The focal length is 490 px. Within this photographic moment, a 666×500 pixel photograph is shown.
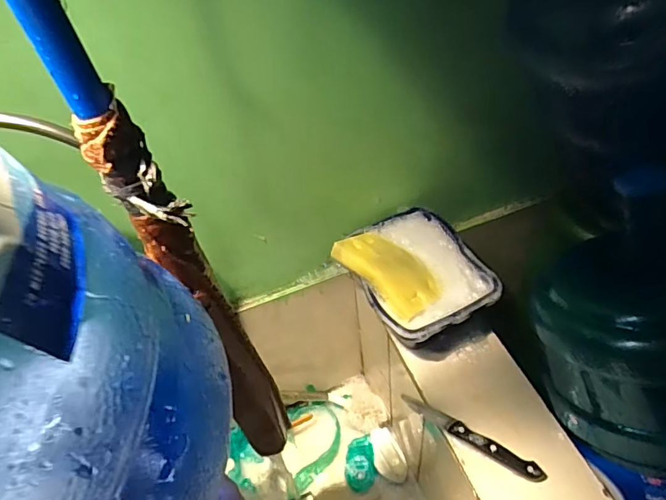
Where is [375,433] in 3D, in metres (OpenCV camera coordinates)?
(0.082, 0.351, 0.930)

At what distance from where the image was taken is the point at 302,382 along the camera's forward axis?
1069 mm

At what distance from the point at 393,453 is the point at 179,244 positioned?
72.7 cm

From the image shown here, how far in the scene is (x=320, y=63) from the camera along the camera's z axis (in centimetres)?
59.4

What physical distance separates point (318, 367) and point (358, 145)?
1.832 feet

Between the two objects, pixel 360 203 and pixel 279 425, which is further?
pixel 360 203

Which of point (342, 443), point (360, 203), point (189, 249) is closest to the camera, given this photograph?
point (189, 249)

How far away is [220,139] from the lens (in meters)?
0.58

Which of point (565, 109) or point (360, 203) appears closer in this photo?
point (565, 109)

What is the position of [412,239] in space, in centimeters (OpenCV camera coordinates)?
(12.0, -1.6, 72.8)

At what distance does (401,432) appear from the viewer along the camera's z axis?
95.4 centimetres

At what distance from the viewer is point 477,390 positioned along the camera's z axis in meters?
0.65

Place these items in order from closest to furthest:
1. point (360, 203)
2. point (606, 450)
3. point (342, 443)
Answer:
point (606, 450) → point (360, 203) → point (342, 443)

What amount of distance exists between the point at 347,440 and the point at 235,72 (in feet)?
2.39

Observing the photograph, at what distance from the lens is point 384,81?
2.058 ft

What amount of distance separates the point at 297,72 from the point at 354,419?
672 mm

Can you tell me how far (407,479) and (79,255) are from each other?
0.87m

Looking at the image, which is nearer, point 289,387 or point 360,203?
point 360,203

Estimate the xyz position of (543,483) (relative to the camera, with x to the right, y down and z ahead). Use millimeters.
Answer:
(242, 269, 559)

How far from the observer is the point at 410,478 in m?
0.92

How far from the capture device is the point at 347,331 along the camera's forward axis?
1021 mm

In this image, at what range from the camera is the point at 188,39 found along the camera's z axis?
0.48 meters

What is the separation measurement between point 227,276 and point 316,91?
0.983 feet
